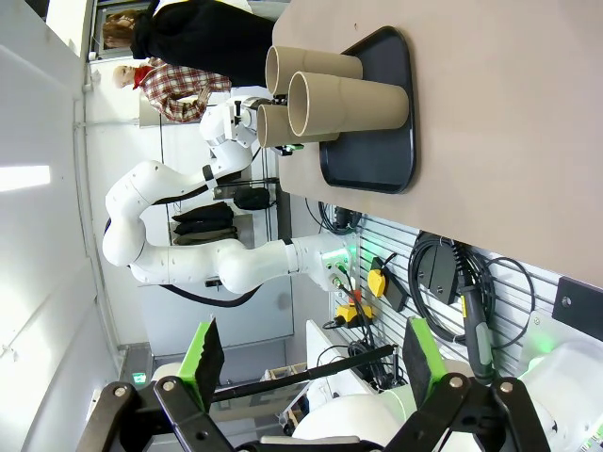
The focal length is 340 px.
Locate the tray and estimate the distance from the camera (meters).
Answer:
(377, 141), 0.543 meters

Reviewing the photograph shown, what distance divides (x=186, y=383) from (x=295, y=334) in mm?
4448

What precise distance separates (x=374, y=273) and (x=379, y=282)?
2.8 cm

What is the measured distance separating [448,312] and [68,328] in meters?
3.287

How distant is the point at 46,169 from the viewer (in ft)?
8.241

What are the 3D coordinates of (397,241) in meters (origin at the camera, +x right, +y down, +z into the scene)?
(0.220, 0.019, 0.779)

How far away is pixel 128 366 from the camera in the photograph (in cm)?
395.9

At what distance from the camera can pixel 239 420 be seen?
3.314m

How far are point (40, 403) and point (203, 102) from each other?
99.34 inches

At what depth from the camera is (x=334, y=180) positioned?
0.716 metres

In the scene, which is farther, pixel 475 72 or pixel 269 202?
pixel 269 202

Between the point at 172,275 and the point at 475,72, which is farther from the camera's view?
the point at 172,275

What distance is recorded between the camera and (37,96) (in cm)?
223.1

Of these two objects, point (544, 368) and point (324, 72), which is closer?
point (544, 368)

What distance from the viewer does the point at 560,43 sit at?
0.210 m

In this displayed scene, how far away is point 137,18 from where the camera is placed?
1.590 metres

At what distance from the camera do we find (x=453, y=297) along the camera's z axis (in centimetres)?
59.9

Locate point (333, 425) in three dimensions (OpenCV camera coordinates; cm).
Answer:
(2.6, 16.7, 26.4)
